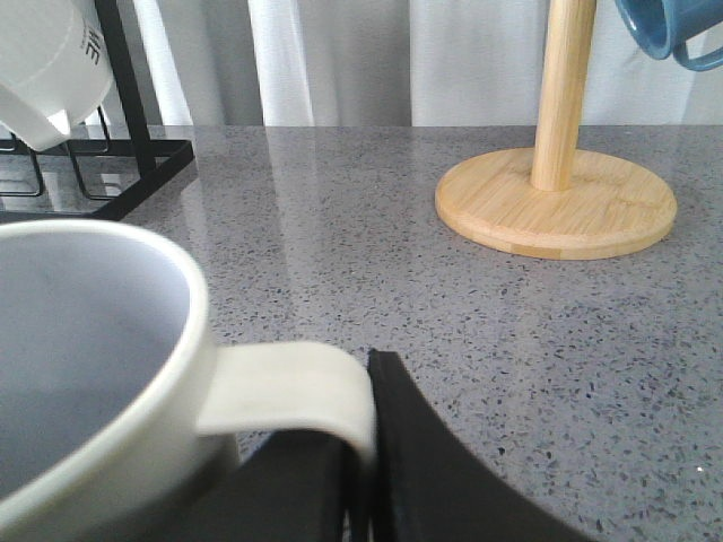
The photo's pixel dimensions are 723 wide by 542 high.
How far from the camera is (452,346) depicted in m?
0.21

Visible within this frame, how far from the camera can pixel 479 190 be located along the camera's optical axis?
31.2cm

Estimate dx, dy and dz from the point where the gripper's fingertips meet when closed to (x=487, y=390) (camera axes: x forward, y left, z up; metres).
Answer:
(0.076, -0.042, -0.014)

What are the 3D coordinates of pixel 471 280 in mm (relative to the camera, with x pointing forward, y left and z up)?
(253, -48, -10)

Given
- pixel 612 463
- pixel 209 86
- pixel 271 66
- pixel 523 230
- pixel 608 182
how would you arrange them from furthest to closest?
pixel 209 86 → pixel 271 66 → pixel 608 182 → pixel 523 230 → pixel 612 463

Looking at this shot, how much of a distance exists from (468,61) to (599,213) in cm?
22.5

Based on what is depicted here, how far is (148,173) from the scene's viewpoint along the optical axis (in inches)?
14.50

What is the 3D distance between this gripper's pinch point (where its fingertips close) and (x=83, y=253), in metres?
0.07

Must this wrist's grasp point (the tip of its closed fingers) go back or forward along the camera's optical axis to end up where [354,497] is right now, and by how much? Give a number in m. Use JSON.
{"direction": "back", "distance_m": 0.026}

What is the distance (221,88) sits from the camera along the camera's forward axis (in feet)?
1.65

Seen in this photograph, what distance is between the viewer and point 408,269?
0.27 m

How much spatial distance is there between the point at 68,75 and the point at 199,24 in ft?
0.65

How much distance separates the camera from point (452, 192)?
311 millimetres

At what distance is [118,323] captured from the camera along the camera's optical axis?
0.416 feet

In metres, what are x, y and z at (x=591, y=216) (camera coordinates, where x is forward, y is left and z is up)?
(0.279, -0.113, 0.022)

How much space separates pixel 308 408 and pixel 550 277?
0.19 metres

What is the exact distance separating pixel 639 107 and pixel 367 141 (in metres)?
0.20

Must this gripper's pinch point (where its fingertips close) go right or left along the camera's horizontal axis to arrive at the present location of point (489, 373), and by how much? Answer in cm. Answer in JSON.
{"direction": "right", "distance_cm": 4.4}

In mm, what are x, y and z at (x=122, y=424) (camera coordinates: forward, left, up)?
(74, 32, -22)

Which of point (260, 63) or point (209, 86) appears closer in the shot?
point (260, 63)

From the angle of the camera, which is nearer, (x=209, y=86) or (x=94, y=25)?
(x=94, y=25)

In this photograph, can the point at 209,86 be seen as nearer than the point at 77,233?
No

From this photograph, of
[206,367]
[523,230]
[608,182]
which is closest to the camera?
[206,367]

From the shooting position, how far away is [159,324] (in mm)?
119

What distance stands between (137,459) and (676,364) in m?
0.19

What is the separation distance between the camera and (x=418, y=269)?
264mm

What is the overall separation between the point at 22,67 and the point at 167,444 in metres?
0.28
